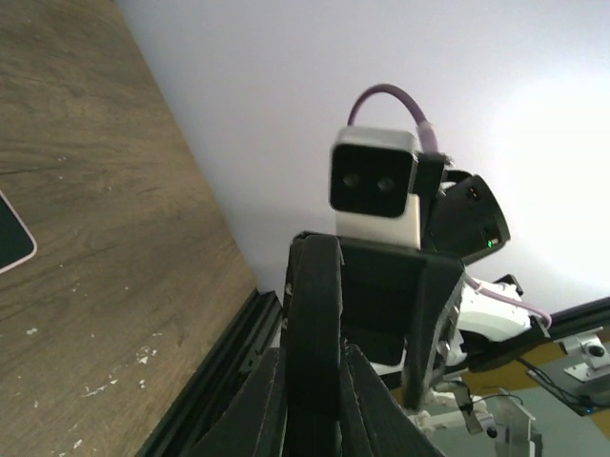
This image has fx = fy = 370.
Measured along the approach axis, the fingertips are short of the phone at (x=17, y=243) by 22.1cm.
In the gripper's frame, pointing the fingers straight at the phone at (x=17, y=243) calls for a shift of 25.9cm to the left and 7.5cm down.
